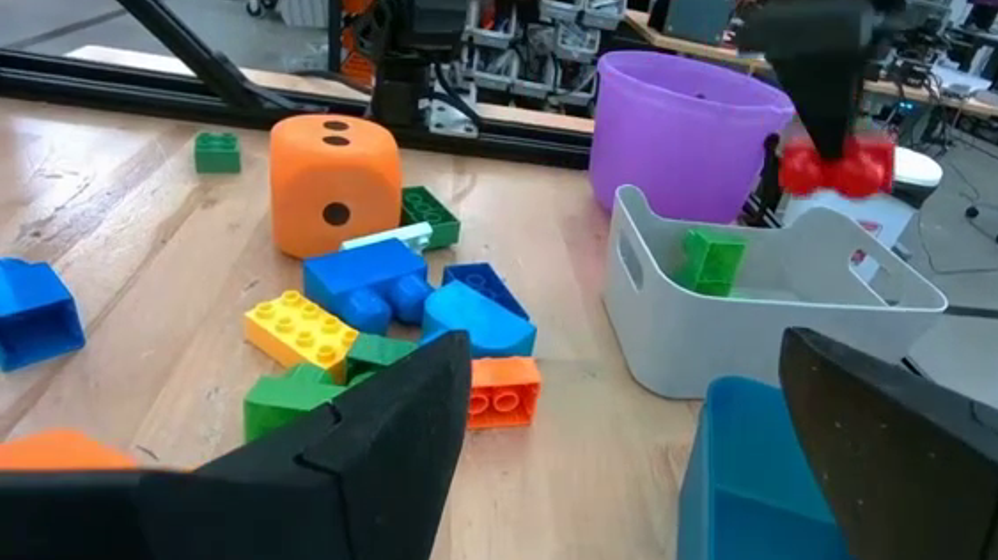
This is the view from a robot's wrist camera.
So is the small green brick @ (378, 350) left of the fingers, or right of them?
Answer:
Looks like left.
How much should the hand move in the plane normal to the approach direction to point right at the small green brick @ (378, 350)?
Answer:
It's 4.2 in left and 3.6 in down in the gripper's frame.
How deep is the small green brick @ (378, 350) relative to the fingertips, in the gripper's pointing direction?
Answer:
I'd say 6.2 in.
